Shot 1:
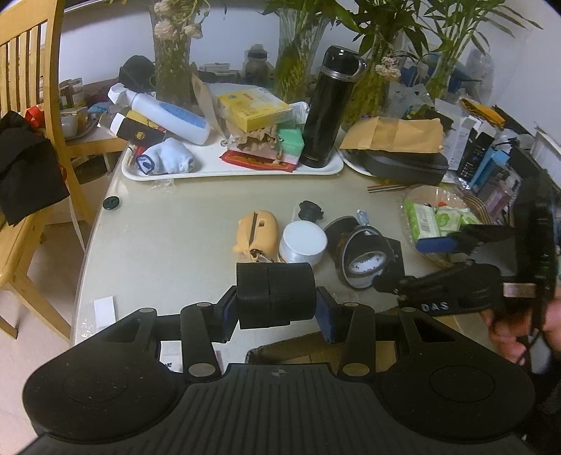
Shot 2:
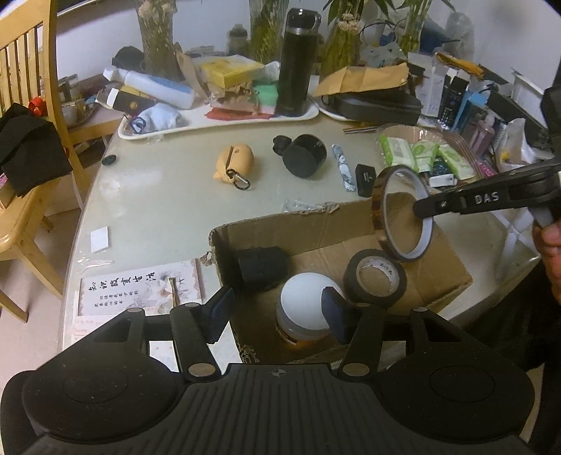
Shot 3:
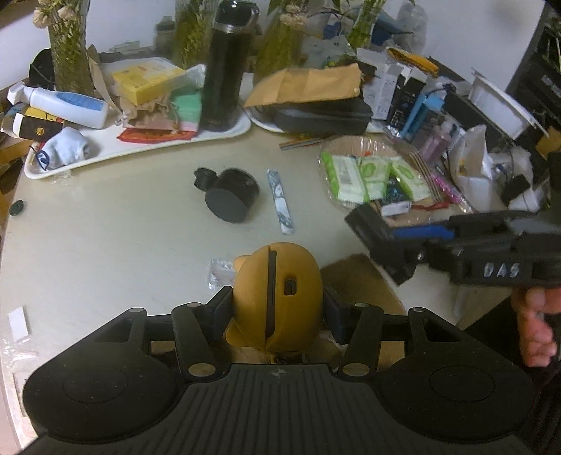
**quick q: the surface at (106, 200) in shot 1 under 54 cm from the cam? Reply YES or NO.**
YES.

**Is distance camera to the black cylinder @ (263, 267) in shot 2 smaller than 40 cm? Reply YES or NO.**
YES.

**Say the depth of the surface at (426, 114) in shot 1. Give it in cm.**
55.3

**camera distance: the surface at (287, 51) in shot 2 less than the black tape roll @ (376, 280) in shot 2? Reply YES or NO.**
NO.

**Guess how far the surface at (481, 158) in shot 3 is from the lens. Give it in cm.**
41.9

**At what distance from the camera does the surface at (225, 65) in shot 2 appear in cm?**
44.3

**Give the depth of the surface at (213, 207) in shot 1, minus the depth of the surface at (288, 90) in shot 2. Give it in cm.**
-8.5

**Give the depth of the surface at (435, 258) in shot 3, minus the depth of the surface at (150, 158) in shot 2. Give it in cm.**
-26.2

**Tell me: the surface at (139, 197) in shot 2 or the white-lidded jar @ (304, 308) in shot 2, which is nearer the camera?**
white-lidded jar @ (304, 308) in shot 2

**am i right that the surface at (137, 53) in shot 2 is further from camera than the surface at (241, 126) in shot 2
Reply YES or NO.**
YES.

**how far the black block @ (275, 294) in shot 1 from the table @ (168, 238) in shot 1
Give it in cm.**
26.5

